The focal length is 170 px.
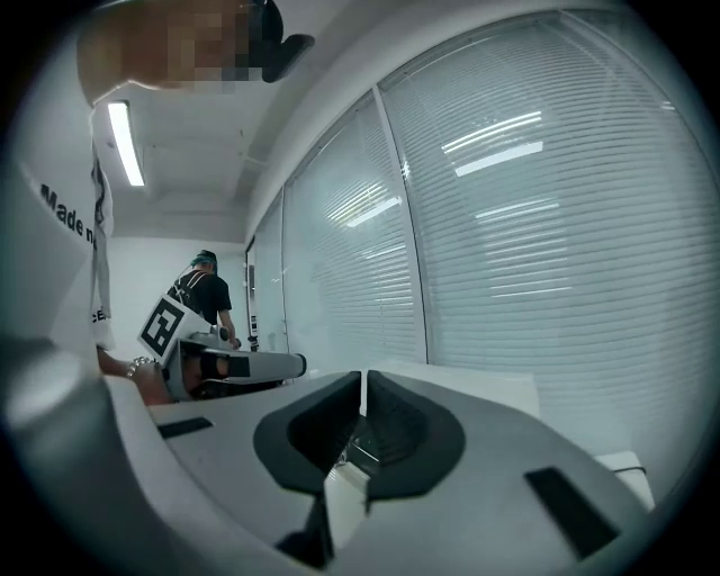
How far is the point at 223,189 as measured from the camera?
7.088 ft

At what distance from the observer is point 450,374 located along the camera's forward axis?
398mm

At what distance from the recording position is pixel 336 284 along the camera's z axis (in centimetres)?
78.3

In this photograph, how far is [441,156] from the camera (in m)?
0.420

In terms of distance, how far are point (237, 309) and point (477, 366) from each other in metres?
3.233

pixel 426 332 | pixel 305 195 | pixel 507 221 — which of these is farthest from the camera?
pixel 305 195

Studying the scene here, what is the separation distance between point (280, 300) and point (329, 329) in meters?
0.728

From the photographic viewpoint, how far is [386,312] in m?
0.582

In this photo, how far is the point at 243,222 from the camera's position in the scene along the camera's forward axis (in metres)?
2.650

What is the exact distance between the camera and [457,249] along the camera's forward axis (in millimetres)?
414

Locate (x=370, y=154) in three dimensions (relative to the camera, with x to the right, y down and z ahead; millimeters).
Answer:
(38, -564, 623)

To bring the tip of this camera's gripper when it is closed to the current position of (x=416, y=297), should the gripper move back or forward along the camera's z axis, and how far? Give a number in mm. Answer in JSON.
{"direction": "forward", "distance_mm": 392}

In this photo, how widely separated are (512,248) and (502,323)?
181 millimetres

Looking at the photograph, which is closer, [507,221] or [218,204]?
[507,221]

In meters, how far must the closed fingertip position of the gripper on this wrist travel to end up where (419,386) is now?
0.047

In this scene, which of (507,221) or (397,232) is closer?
(507,221)

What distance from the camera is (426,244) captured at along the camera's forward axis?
47.4cm

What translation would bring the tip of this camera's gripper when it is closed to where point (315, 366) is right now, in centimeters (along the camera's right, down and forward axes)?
(-27.0, 43.0, 83.9)

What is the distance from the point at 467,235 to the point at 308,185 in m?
1.041

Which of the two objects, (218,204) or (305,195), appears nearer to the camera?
(305,195)

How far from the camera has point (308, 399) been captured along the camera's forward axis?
0.207 feet

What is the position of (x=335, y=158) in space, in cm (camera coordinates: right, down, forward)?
(-14.3, -70.6, 80.2)

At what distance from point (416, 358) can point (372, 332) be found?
194mm

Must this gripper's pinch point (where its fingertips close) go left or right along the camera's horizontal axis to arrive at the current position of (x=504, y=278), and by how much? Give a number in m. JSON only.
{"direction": "right", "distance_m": 0.346}

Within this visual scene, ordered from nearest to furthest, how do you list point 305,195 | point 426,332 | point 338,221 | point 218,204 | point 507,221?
point 507,221, point 426,332, point 338,221, point 305,195, point 218,204

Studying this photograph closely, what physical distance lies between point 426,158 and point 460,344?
577 millimetres

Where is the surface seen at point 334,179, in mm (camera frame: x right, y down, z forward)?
(-143, -561, 804)
